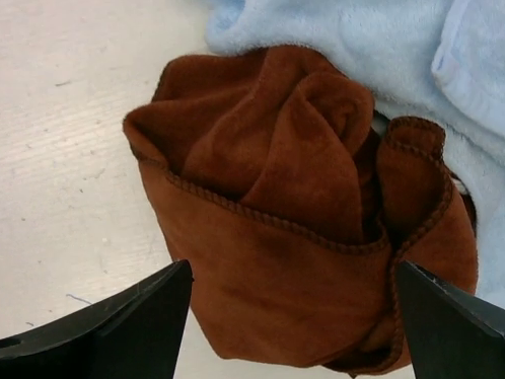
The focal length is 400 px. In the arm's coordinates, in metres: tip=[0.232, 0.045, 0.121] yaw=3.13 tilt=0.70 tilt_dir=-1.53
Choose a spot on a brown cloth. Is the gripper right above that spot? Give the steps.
Brown cloth: at (292, 211)
Spot straight below the gripper: (298, 246)
Gap right in the image ≈ -0.002 m
Gap up in the image ≈ 0.016 m
Image right, in the arm's axes = (cos(yaw), sin(yaw)) = (cos(3.13), sin(3.13)) = (-1.000, 0.012)
Image up, in the arm's axes = (-sin(yaw), cos(yaw)) = (-0.012, -1.000)
Move = gap right * image right + gap up * image up = -0.002 * (-1.000, 0.012) + 0.016 * (-0.012, -1.000) = (0.002, -0.016) m
Goal = tip + move = (0.232, 0.045) + (0.002, -0.016) = (0.234, 0.029) m
Distance to move = sqrt(0.002^2 + (-0.016)^2) = 0.016 m
Lined up (within 0.02 m)? 0.016 < 0.02, so yes
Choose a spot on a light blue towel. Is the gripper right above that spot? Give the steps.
Light blue towel: at (377, 23)
Spot straight below the gripper: (298, 246)
Gap right in the image ≈ 0.038 m
Gap up in the image ≈ 0.103 m
Image right, in the arm's axes = (cos(yaw), sin(yaw)) = (cos(3.13), sin(3.13)) = (-1.000, 0.012)
Image up, in the arm's axes = (-sin(yaw), cos(yaw)) = (-0.012, -1.000)
Move = gap right * image right + gap up * image up = 0.038 * (-1.000, 0.012) + 0.103 * (-0.012, -1.000) = (-0.039, -0.103) m
Goal = tip + move = (0.232, 0.045) + (-0.039, -0.103) = (0.193, -0.058) m
Distance to move = sqrt((-0.039)^2 + (-0.103)^2) = 0.110 m
Lined up (within 0.02 m)? 0.110 >= 0.02, so no
